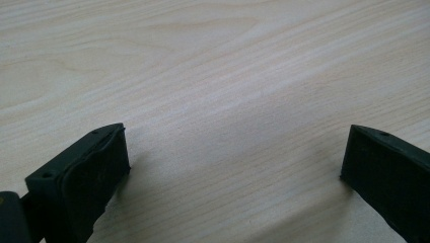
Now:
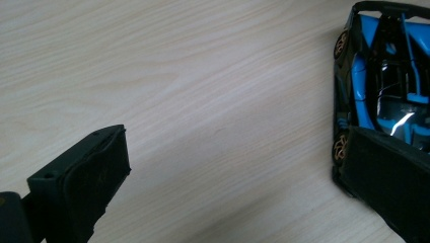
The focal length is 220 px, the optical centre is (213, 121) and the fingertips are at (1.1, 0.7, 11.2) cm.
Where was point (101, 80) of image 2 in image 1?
[161, 20]
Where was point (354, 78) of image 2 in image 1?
out of view
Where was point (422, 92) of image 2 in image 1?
out of view
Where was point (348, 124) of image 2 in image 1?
out of view
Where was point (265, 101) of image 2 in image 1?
[379, 58]
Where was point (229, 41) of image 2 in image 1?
out of view
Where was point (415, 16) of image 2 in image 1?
out of view
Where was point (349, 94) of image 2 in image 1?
out of view
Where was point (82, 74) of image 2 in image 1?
[136, 12]
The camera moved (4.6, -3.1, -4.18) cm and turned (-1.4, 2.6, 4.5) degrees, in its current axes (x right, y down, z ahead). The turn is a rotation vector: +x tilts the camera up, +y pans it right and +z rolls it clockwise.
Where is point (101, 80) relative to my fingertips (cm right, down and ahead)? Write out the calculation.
In image 1: (161, 20)
Lens distortion: small
Corrected for the turn = (161, 20) rotated by (1.4, -2.6, -4.5) degrees = (141, 17)
Disparity in y = 17 - 80 = -63 px
Pixels from centre = 17 - 121 = -104 px
Depth = (focal length × move down - pixels from centre × move ahead) / disparity = (220 × (-3.1) - (-104) × (-4.18)) / (-63) = (-682 - 434.72) / (-63) = -1116.72 / (-63) = 17.7 cm
Right of the camera = (x - centre x) × depth / focal length = (101 - 213) × 17.7 / 220 = -9.0 cm
Down from the camera = (y - centre y) × depth / focal length = (80 - 121) × 17.7 / 220 = -3.3 cm
From the fingertips = (right, down, depth) - fingertips = (-9.0, -3.3, 17.7) - (1.1, 0.7, 11.2) = (-10.1, -4.0, 6.5) cm
Between the fingers? no
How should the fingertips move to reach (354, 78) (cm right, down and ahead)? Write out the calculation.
In image 1: out of view, so can't triangulate
Estimated depth ≈ 14.7 cm
Right of the camera = (x - centre x) × depth / focal length = (354 - 213) × 14.7 / 220 = 9.4 cm
Down from the camera = (y - centre y) × depth / focal length = (78 - 121) × 14.7 / 220 = -2.9 cm
From the fingertips = (right, down, depth) - fingertips = (9.4, -2.9, 14.7) - (1.1, 0.7, 11.2) = (8.3, -3.6, 3.5) cm
Between the fingers? no
